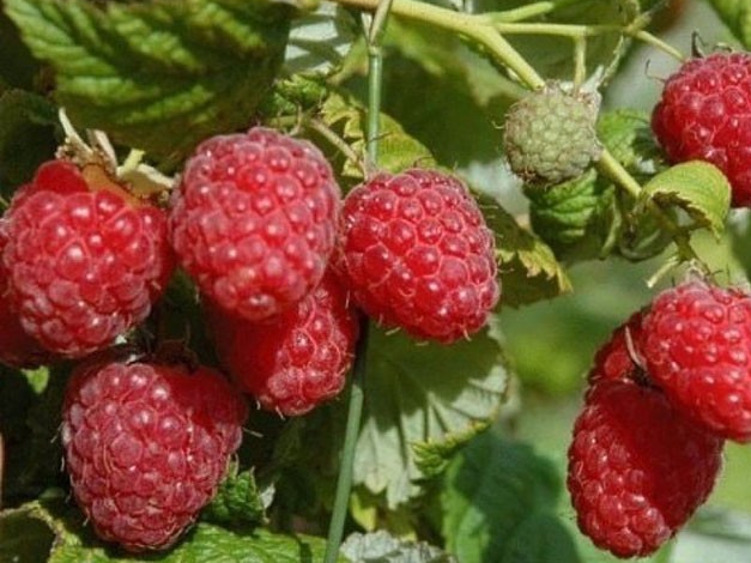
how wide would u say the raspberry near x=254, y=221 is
2.1 cm
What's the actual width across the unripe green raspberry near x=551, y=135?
1.2 cm
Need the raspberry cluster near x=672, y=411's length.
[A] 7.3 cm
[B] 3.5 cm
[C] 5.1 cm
B
